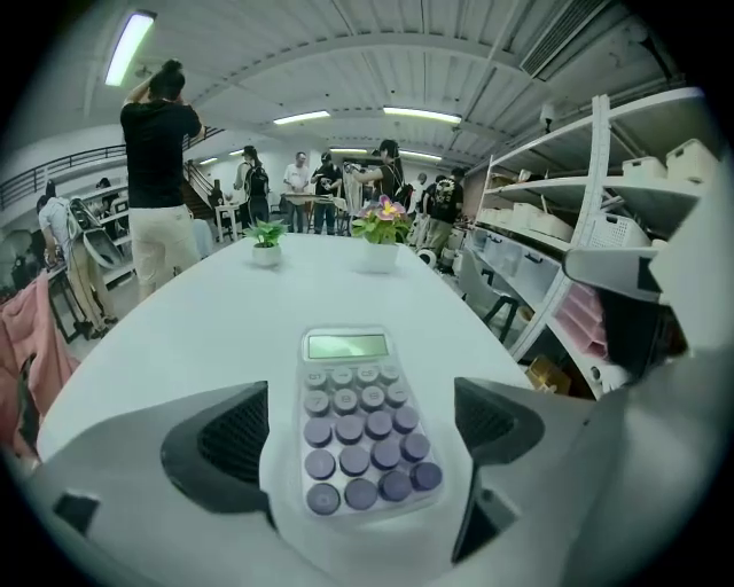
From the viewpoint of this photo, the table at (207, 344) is 15.8 centimeters away.
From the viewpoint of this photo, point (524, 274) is 104.0 centimeters away.
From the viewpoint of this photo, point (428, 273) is 43.6 centimeters away.
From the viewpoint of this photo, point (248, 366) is 15.0 centimeters away.
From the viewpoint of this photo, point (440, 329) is 24.1 centimeters away.
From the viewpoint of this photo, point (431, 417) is 13.1 centimeters away.
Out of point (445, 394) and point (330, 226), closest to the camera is point (445, 394).
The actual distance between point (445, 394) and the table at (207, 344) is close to 27.1 centimeters.
